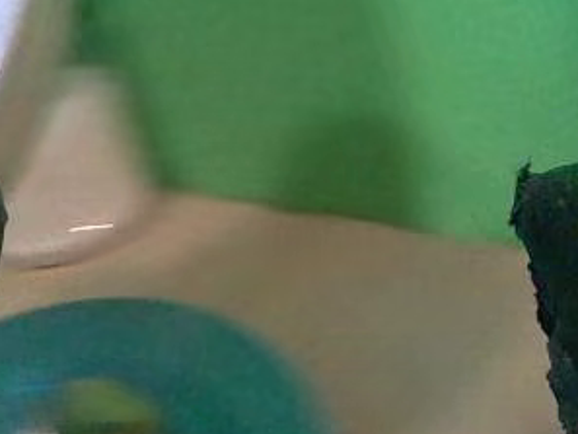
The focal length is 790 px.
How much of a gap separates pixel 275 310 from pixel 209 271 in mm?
53

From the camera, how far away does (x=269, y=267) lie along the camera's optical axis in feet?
1.306

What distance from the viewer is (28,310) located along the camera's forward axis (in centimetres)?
41.4

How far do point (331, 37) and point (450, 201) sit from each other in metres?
0.091

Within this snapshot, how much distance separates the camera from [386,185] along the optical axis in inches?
15.07

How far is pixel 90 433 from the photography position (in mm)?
310

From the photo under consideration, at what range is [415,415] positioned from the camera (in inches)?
11.90

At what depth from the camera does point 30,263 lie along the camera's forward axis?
17.22 inches

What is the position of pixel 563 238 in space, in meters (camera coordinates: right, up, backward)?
(0.030, -0.002, -0.093)

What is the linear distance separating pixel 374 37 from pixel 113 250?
19.8 cm

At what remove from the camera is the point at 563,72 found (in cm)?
30.2

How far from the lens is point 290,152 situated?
40.6 centimetres

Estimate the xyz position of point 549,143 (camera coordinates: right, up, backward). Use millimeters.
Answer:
(102, 30, -322)

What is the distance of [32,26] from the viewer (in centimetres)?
14.2

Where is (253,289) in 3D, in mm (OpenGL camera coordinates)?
(-18, -34, -386)
